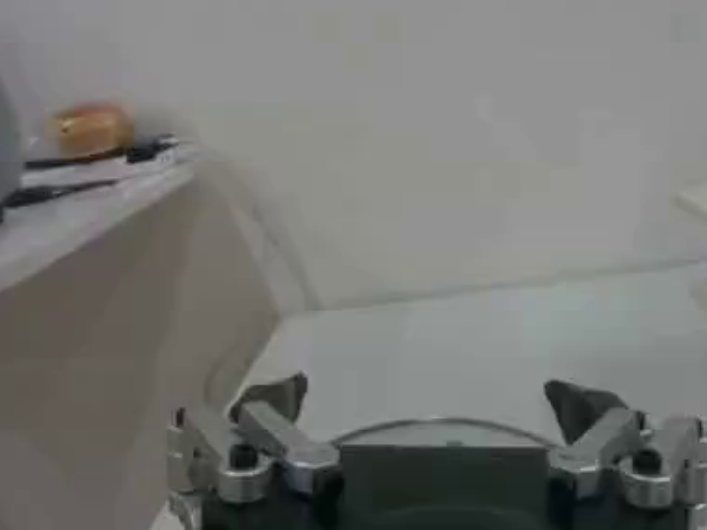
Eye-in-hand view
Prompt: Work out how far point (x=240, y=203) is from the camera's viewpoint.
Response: Around 74.6 cm.

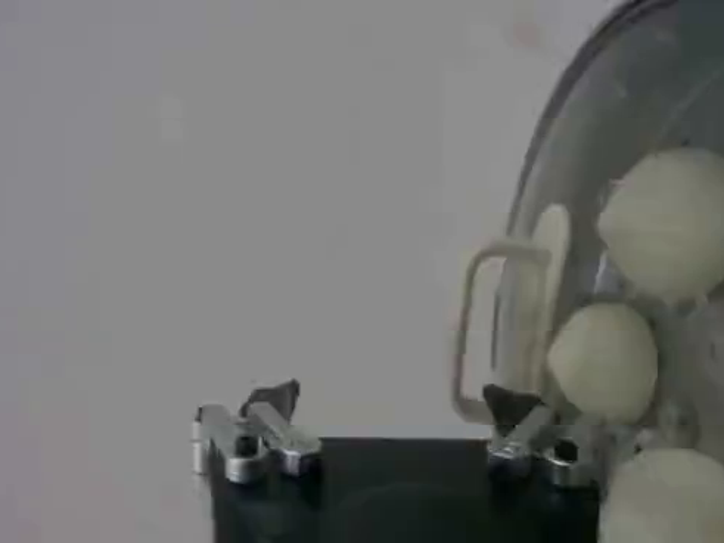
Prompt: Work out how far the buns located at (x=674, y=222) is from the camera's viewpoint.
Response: Around 22.6 cm.

